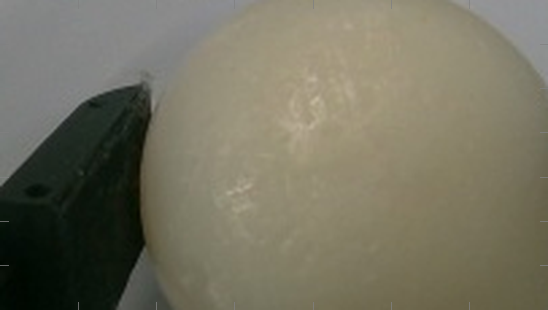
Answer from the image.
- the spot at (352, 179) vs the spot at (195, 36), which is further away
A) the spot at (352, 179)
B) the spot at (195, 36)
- B
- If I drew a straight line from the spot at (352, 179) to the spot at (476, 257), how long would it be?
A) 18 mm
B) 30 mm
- A
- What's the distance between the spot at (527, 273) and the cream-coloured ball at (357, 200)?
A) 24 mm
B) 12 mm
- A
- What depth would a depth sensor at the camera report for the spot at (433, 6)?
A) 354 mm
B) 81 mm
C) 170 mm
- B
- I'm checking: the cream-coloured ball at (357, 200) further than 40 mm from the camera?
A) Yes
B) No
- A
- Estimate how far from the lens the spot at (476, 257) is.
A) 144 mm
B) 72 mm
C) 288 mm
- B
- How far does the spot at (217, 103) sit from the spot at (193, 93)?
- 5 mm
